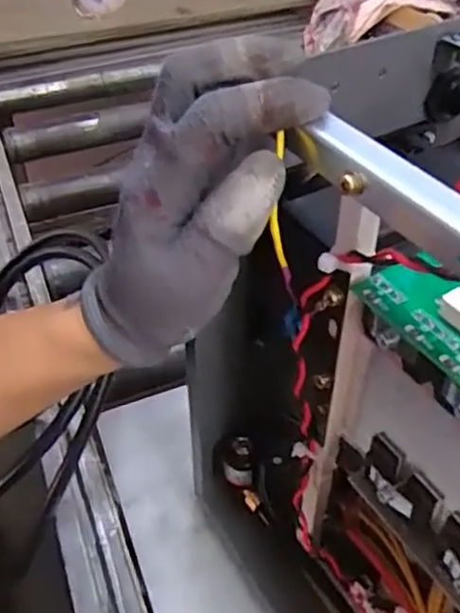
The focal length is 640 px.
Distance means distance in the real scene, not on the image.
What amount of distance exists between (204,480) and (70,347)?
0.610ft

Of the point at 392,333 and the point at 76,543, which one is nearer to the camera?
the point at 392,333

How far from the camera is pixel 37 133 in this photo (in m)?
0.89

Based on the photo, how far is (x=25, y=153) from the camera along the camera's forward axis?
2.952ft

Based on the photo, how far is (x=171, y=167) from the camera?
0.800 feet

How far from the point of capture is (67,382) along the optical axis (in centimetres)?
30.9

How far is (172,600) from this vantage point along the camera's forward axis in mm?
411

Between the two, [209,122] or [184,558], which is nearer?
[209,122]

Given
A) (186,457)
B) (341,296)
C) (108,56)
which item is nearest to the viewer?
(341,296)

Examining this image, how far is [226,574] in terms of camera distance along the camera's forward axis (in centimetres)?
41.4

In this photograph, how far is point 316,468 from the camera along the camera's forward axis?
0.34 metres

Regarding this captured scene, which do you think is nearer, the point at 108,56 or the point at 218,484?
the point at 218,484

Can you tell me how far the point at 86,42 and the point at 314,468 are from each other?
3.037ft

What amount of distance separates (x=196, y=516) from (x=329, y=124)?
30.6 centimetres

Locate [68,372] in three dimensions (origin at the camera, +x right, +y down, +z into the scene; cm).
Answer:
(-7.6, 3.0, 30.4)

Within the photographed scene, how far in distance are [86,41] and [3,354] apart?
88.4 cm

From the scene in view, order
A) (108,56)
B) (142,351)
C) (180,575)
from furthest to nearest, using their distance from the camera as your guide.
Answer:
1. (108,56)
2. (180,575)
3. (142,351)

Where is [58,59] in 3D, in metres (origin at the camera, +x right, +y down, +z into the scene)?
(-0.295, -0.427, 1.068)

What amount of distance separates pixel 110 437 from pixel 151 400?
4.5 centimetres

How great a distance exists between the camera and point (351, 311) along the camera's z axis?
0.874 feet

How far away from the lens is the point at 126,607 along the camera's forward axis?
16.27 inches

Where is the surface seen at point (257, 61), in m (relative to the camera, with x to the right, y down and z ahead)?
(0.011, -0.099, 0.249)

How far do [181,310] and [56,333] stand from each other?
2.79 inches
